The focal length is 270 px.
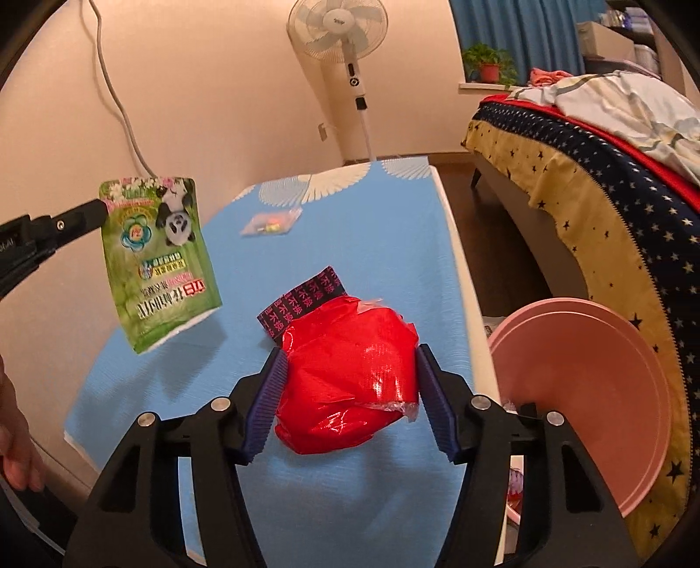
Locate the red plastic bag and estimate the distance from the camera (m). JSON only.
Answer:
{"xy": [350, 375], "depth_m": 0.101}

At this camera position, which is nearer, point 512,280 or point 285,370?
point 285,370

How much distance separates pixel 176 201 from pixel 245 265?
0.18 metres

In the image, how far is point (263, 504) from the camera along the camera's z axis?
0.410 feet

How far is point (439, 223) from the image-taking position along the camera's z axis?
12.10 inches

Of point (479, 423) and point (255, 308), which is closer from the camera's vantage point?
point (479, 423)

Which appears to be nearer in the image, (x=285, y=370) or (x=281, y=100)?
(x=285, y=370)

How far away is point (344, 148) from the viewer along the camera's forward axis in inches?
56.55

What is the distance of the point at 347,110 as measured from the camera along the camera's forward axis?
1.28m

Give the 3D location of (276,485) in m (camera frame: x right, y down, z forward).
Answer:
(-0.048, 0.129, 0.136)

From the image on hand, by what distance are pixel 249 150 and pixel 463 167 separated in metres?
1.17

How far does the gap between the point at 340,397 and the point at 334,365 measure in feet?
0.05

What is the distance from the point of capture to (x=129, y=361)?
24.6cm

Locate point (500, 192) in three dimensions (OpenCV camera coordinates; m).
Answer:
(0.471, -0.298, 0.709)

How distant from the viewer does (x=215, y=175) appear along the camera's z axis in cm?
51.8

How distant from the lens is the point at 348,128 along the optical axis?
1.35 m

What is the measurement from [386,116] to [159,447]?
5.189 feet

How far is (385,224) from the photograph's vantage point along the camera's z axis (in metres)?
0.35
